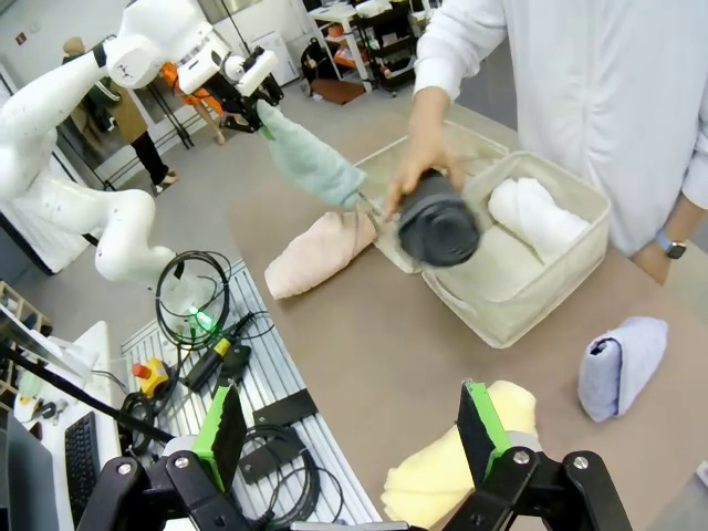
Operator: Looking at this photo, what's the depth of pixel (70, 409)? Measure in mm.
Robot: 943
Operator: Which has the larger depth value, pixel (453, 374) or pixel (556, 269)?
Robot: pixel (453, 374)
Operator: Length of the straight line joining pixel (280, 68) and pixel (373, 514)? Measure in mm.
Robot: 4155
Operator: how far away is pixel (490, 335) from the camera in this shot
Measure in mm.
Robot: 598
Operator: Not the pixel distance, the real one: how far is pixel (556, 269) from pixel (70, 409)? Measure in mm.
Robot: 1291
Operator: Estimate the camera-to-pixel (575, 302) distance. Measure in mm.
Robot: 601
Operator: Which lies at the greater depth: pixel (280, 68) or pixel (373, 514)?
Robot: pixel (280, 68)
